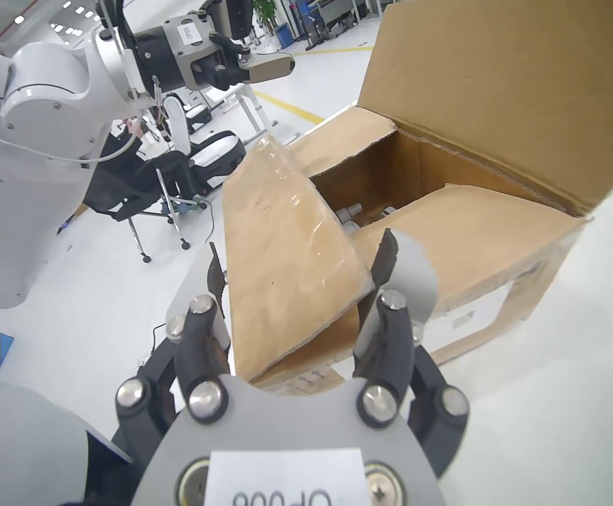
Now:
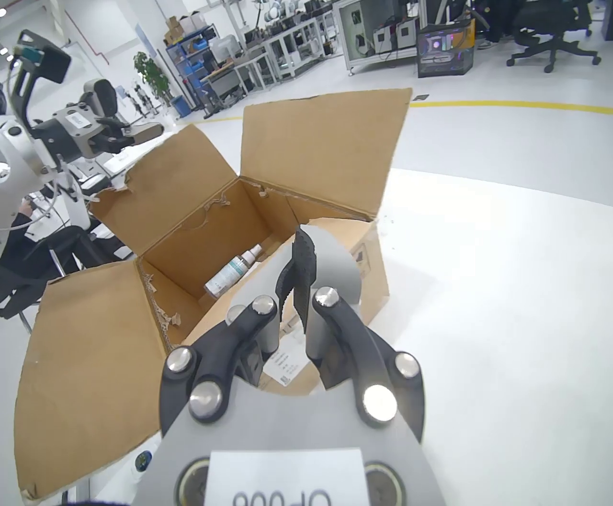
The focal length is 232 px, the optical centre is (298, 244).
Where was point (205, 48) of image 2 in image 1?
out of view
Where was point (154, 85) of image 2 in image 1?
[261, 11]
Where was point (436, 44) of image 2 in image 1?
out of view
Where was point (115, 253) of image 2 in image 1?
[208, 181]
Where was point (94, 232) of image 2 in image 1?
[193, 158]
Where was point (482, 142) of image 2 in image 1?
out of view
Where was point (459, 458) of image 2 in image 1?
out of view
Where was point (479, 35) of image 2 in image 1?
out of view
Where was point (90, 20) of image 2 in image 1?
out of view
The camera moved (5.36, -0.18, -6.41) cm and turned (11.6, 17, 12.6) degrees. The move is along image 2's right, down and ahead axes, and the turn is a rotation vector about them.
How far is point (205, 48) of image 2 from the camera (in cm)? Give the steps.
Same point in image 1: out of view, so can't triangulate
Estimated depth ~ 465.7 cm
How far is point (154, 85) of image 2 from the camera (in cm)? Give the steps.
Same point in image 1: (261, 11)
Lens distortion: too large to triangulate
Estimated depth ~ 503.1 cm
